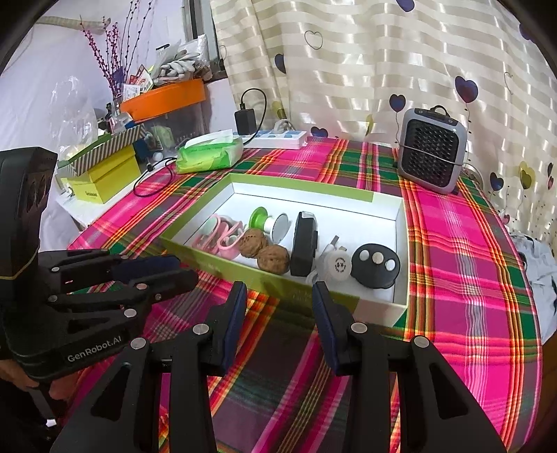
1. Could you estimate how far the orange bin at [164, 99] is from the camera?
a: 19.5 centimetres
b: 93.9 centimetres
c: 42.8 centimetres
c
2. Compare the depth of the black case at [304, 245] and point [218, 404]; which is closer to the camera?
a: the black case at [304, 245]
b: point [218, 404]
b
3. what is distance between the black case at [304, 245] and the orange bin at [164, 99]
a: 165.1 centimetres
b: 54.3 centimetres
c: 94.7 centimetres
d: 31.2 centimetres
b
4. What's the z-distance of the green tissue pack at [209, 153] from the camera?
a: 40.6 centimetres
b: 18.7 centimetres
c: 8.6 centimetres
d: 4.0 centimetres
a
